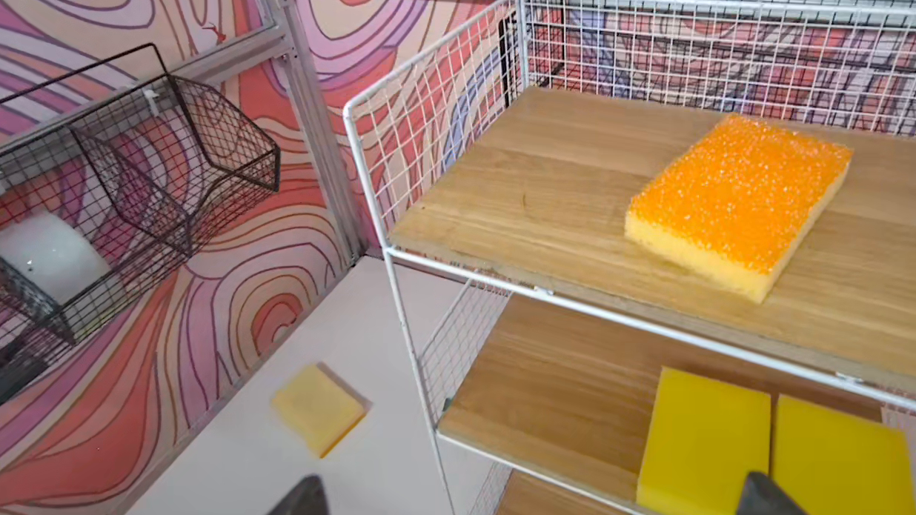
The gripper backs away from the rectangular orange sponge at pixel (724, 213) by moving to the left.
Which way the rectangular orange sponge moves to reach the top tier, left or right in the image: right.
For the top tier versus the rectangular orange sponge in the camera frame, the vertical direction is down.
